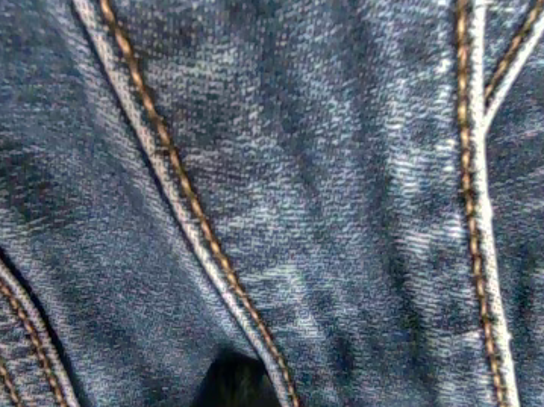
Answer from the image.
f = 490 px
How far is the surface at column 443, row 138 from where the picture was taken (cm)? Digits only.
7.8
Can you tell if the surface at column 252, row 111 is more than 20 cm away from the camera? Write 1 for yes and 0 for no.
0
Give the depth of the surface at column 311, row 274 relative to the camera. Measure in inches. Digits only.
3.4
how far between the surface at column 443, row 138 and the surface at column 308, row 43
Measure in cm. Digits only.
2.6
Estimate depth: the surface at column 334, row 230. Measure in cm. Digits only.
8.3
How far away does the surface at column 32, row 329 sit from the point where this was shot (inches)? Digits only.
3.4
